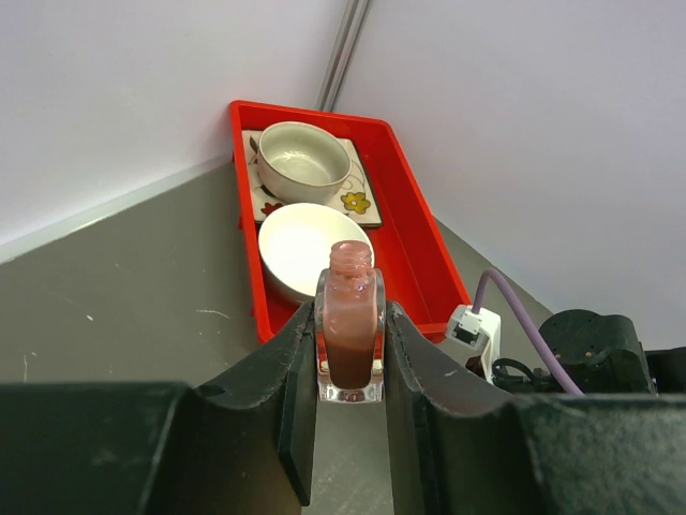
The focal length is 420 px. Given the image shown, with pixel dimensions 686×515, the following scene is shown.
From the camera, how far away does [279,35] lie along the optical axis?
2.142 feet

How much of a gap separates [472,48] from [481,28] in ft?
0.102

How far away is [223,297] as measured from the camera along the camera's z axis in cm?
54.7

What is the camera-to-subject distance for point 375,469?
1.569 ft

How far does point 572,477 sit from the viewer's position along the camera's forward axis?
2.9 cm

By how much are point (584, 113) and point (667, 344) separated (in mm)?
402

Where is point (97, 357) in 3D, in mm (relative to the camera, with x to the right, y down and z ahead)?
(-276, 109, 455)

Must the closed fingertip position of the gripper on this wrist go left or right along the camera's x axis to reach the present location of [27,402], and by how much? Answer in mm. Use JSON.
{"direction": "left", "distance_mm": 27}

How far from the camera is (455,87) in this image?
69.7 centimetres

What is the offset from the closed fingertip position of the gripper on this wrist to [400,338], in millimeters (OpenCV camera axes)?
(12, 2, -41)

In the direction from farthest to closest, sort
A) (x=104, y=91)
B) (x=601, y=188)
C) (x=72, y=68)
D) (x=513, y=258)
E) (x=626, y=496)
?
(x=513, y=258)
(x=601, y=188)
(x=104, y=91)
(x=72, y=68)
(x=626, y=496)

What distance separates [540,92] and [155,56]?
0.536 meters

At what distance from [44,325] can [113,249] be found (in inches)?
4.79

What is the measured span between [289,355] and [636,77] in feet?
2.129

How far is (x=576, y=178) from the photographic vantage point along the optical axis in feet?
2.115

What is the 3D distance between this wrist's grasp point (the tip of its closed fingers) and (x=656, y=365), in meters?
0.342

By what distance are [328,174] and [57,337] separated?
43.4cm

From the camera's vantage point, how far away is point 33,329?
450mm

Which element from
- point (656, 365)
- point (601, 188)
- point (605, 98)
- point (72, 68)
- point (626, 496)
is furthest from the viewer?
point (601, 188)

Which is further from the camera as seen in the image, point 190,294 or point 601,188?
point 601,188

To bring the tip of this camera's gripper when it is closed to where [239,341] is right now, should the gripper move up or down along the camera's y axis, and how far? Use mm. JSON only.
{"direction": "down", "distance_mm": 84}

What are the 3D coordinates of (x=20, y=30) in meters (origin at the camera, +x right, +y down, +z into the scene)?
(-0.303, -0.210, 0.384)

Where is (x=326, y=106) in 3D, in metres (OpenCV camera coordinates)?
(-0.046, -0.313, 0.865)

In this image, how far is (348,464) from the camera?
472 millimetres

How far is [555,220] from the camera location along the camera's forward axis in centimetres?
69.4

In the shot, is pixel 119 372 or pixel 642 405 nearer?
pixel 642 405

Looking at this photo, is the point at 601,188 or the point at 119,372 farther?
the point at 601,188
